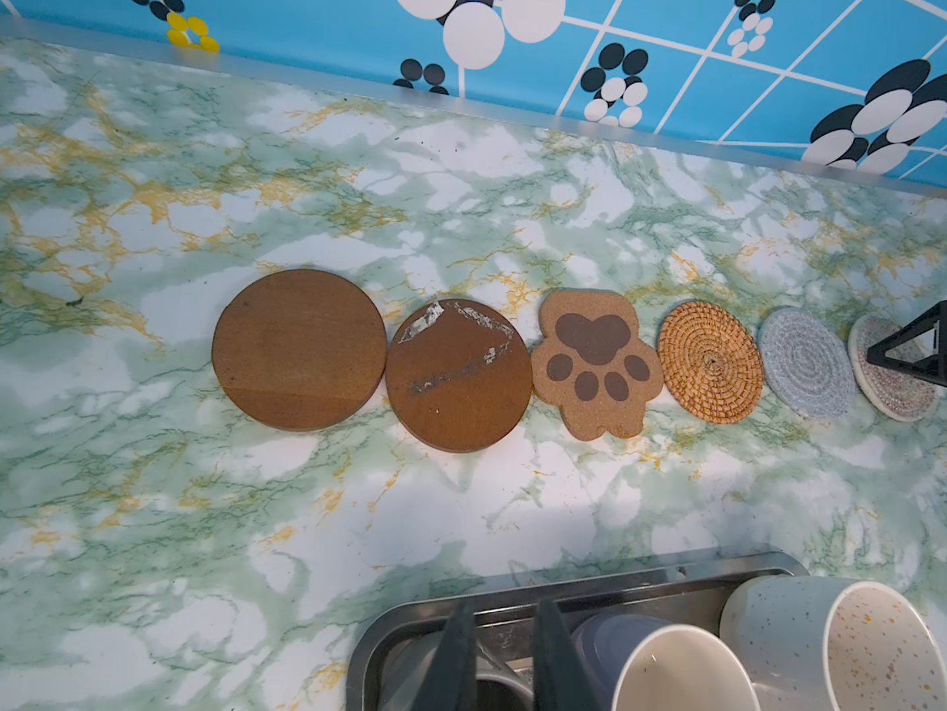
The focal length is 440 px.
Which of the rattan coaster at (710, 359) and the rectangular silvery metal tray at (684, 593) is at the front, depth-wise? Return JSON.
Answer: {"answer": "rectangular silvery metal tray"}
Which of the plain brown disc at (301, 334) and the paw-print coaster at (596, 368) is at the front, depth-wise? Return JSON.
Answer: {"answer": "plain brown disc"}
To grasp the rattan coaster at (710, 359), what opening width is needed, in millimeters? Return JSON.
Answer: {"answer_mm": 107}
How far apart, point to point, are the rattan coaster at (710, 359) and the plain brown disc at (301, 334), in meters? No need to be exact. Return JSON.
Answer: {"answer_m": 0.34}
